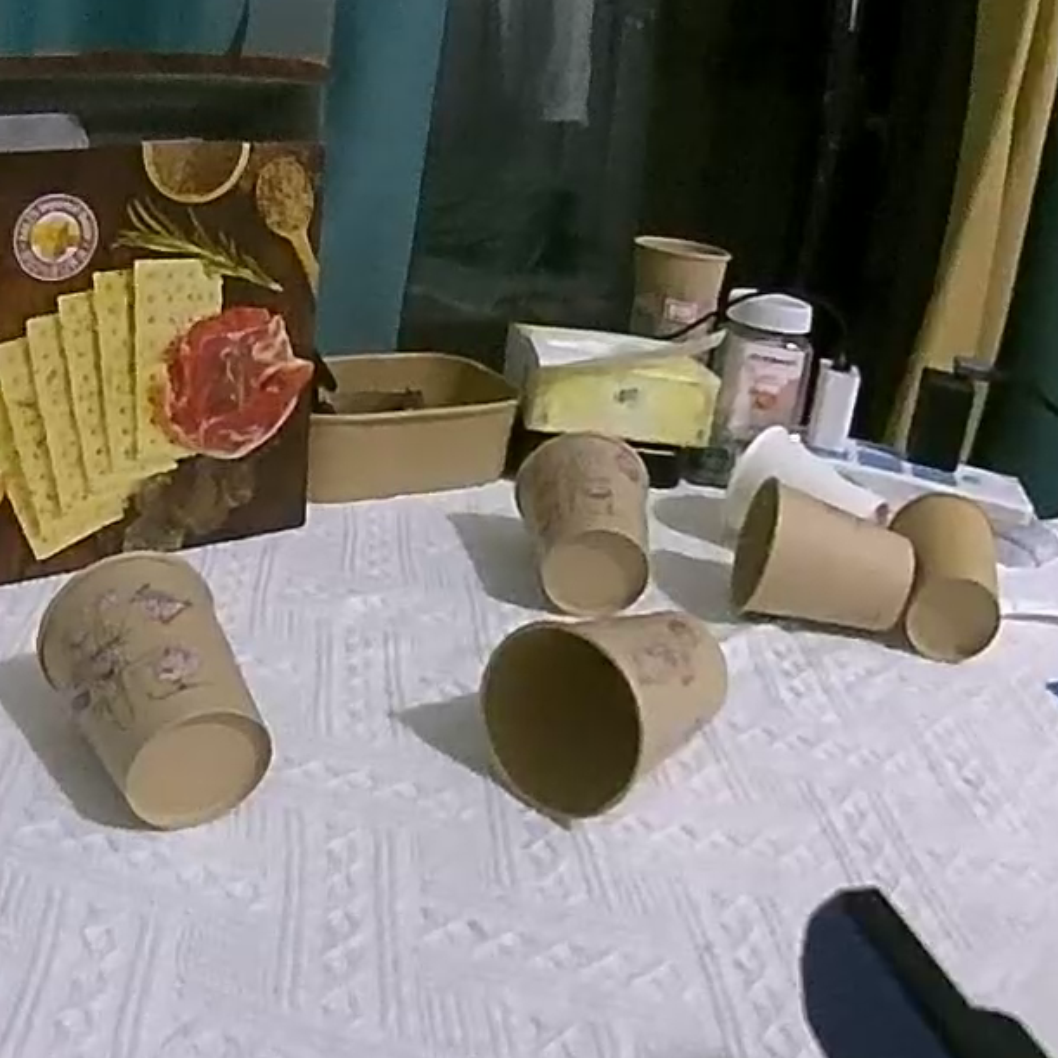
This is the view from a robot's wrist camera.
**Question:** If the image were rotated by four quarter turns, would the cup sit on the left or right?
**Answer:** left

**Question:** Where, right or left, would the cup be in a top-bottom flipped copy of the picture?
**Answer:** left

